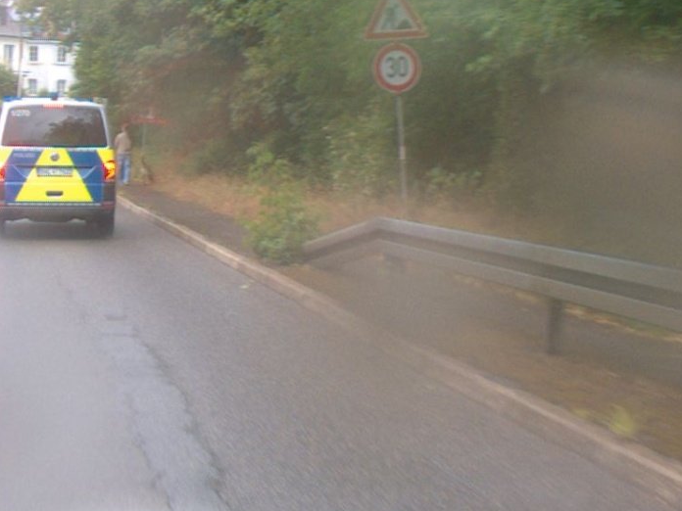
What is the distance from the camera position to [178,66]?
35286 mm

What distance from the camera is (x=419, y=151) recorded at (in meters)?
22.4

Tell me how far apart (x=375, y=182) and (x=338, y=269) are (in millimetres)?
7687

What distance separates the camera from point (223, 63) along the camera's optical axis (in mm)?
34356

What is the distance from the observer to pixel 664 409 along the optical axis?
8036 mm

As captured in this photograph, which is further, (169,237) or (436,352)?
(169,237)

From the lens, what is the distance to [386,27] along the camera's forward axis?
65.9 ft

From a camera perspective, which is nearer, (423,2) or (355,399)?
(355,399)

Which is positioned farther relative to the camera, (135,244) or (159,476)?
(135,244)

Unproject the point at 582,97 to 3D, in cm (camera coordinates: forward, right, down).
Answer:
(1784, 271, -170)

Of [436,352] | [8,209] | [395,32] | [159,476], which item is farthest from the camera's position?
[8,209]

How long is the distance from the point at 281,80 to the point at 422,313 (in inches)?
808

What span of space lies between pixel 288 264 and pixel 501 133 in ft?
15.7

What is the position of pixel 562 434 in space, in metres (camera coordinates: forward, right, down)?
(8.00, 1.10, 0.84)

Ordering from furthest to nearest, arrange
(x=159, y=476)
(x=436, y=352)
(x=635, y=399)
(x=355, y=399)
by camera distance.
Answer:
(x=436, y=352) > (x=355, y=399) > (x=635, y=399) > (x=159, y=476)

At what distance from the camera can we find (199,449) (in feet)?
25.4

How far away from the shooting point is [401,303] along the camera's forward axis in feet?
43.1

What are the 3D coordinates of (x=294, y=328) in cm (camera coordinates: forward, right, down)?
(1265, -37, 55)

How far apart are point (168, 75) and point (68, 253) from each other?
1498 centimetres

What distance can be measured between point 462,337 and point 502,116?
10.4m

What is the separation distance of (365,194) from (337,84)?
17.2ft

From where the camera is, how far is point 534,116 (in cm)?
2074

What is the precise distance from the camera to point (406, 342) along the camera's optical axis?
1108cm
